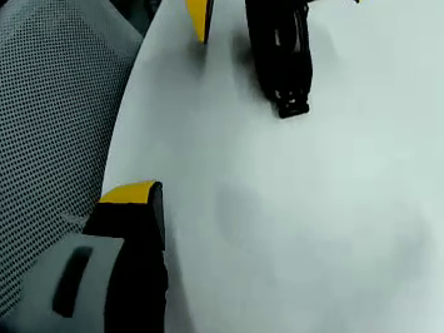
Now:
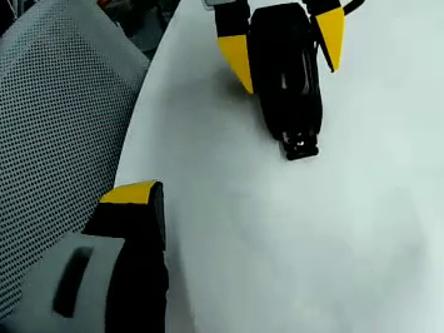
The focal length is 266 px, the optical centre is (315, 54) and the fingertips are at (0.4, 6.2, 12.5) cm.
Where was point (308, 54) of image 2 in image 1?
[299, 16]
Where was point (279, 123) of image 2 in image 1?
[272, 80]
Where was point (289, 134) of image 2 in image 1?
[281, 92]
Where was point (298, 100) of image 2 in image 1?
[290, 57]
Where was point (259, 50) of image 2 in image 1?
[254, 10]
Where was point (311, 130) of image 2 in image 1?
[302, 89]
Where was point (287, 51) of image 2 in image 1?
[281, 12]
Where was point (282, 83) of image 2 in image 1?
[275, 39]
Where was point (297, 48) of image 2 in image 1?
[289, 9]
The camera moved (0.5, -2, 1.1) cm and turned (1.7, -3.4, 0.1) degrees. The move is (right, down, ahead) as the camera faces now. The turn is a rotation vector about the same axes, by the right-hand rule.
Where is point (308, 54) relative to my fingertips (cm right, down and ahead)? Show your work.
Match in image 1: (299, 16)
Lens distortion: small
Without the rotation = (299, 16) rotated by (-1.7, 3.4, -0.1) degrees = (315, 24)
Disparity in y = 24 - 54 = -30 px
Pixels from centre = 24 - 54 = -30 px
Depth = (focal length * move down - pixels from centre * move ahead) / disparity = (266 * (-2) - (-30) * 1.1) / (-30) = (-532 - (-33)) / (-30) = -499 / (-30) = 16.6 cm
Right of the camera = (x - centre x) * depth / focal length = (308 - 315) * 16.6 / 266 = -0.4 cm
Down from the camera = (y - centre y) * depth / focal length = (54 - 54) * 16.6 / 266 = 0.0 cm
From the fingertips = (right, down, depth) - fingertips = (-0.4, 0.0, 16.6) - (0.4, 6.2, 12.5) = (-0.8, -6.2, 4.1) cm
Between the fingers? no
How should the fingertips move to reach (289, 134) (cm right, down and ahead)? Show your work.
Match in image 1: (281, 92)
Lens distortion: too large to triangulate
Depth ~ 18.7 cm
Right of the camera ~ -1.9 cm
Down from the camera ~ 5.8 cm
From the fingertips = (right, down, depth) - fingertips = (-1.9, 5.8, 18.7) - (0.4, 6.2, 12.5) = (-2.3, -0.4, 6.2) cm
Between the fingers? no
